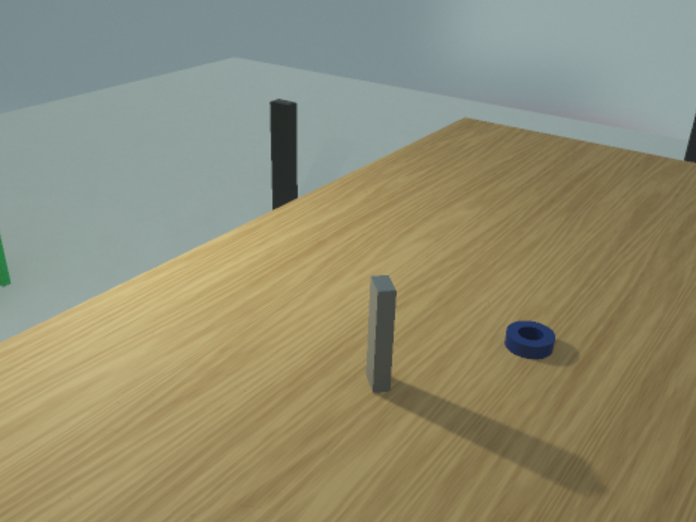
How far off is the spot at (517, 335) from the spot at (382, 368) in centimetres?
Roughly 20.2 centimetres.

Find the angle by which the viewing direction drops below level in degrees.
Roughly 27 deg.

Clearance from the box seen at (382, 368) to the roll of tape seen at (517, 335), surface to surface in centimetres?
Roughly 17.2 centimetres.

